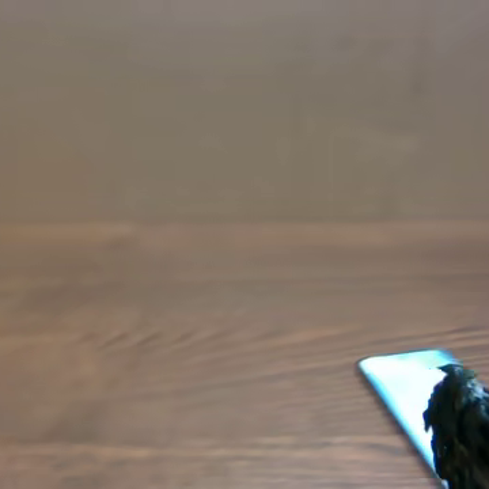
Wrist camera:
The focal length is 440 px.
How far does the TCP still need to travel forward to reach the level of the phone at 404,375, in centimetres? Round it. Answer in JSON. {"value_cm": 19}
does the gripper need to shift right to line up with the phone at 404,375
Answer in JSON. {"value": true}
